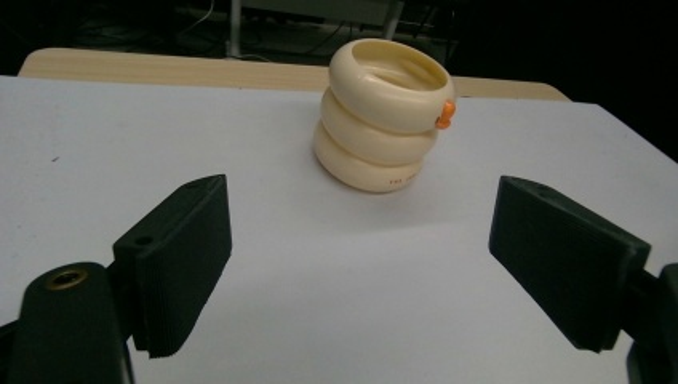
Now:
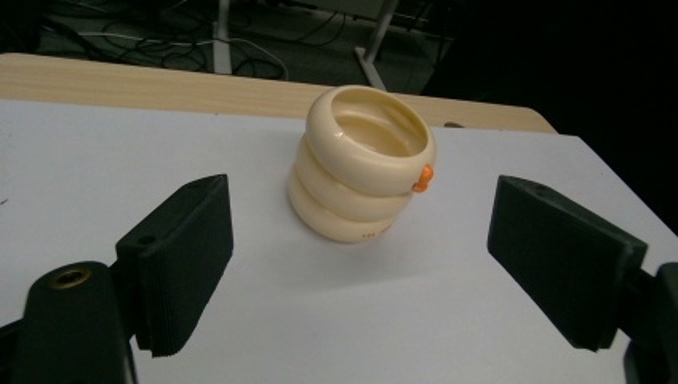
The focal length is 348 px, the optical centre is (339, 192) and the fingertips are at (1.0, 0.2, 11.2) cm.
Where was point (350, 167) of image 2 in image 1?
[375, 104]
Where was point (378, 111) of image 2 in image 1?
[395, 65]
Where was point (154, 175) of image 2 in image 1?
[187, 139]
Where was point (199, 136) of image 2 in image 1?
[225, 107]
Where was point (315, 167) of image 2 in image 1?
[341, 112]
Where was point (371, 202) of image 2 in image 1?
[397, 141]
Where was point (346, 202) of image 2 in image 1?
[373, 145]
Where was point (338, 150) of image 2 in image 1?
[362, 90]
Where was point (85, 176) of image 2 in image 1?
[124, 140]
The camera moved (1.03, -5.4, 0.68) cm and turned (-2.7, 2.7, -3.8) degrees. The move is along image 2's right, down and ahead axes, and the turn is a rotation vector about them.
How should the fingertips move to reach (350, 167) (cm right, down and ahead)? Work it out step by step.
Same point in image 1: (375, 104)
Lens distortion: small
Without the rotation = (375, 104) rotated by (2.7, -2.7, 3.8) degrees = (365, 89)
Parallax in y = 89 - 167 = -78 px
Pixels from centre = 89 - 192 = -103 px
Depth = (focal length * move down - pixels from centre * move ahead) / parallax = (348 * (-5.4) - (-103) * 0.68) / (-78) = (-1879.2 - (-70.04)) / (-78) = -1809.16 / (-78) = 23.2 cm
Right of the camera = (x - centre x) * depth / focal length = (350 - 339) * 23.2 / 348 = 0.7 cm
Down from the camera = (y - centre y) * depth / focal length = (167 - 192) * 23.2 / 348 = -1.7 cm
From the fingertips = (right, down, depth) - fingertips = (0.7, -1.7, 23.2) - (1.0, 0.2, 11.2) = (-0.3, -1.9, 12.0) cm
Between the fingers? no
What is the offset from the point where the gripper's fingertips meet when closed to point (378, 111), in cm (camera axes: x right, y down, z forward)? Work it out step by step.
Same point in image 1: (395, 65)
Lens distortion: small
Without the rotation = (395, 65) rotated by (2.7, -2.7, 3.8) degrees = (388, 51)
Parallax in y = 51 - 111 = -60 px
Pixels from centre = 51 - 192 = -141 px
Depth = (focal length * move down - pixels from centre * move ahead) / parallax = (348 * (-5.4) - (-141) * 0.68) / (-60) = (-1879.2 - (-95.88)) / (-60) = -1783.32 / (-60) = 29.7 cm
Right of the camera = (x - centre x) * depth / focal length = (378 - 339) * 29.7 / 348 = 3.3 cm
Down from the camera = (y - centre y) * depth / focal length = (111 - 192) * 29.7 / 348 = -6.9 cm
From the fingertips = (right, down, depth) - fingertips = (3.3, -6.9, 29.7) - (1.0, 0.2, 11.2) = (2.3, -7.1, 18.5) cm
Between the fingers? no
